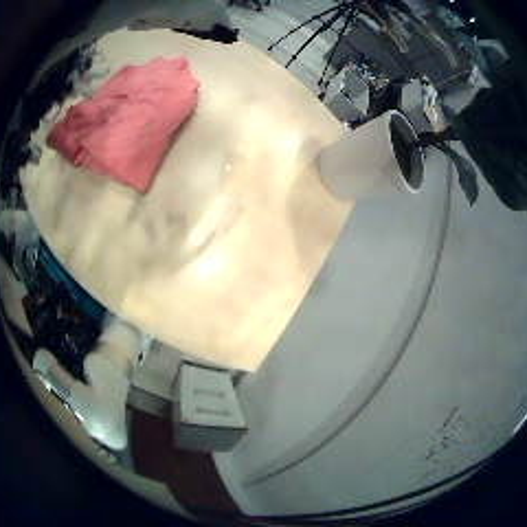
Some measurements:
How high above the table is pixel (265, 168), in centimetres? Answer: It's 0.0 centimetres up.
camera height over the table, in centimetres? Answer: It's 35.1 centimetres up.
